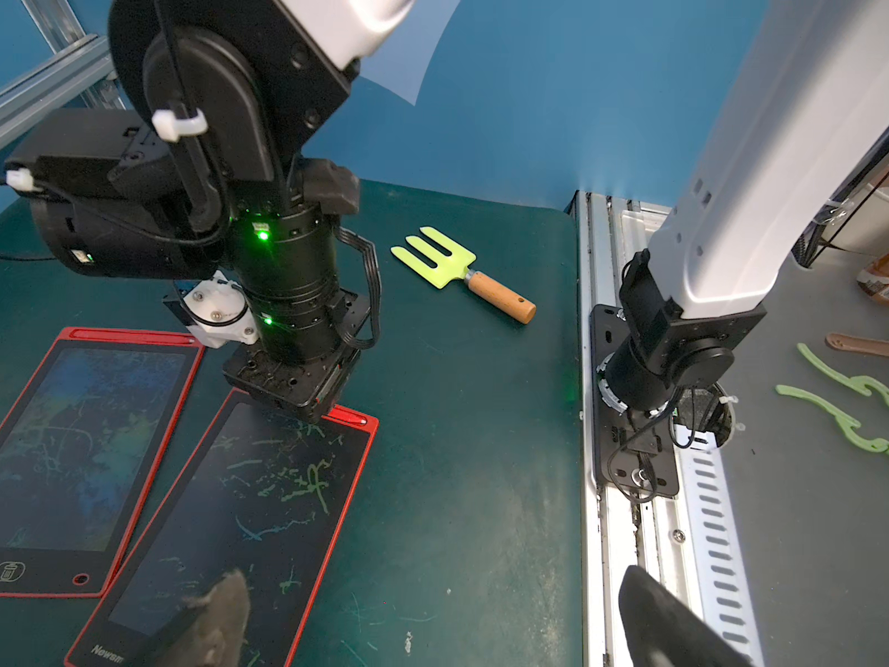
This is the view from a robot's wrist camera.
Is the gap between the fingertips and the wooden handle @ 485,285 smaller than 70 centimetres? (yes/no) yes
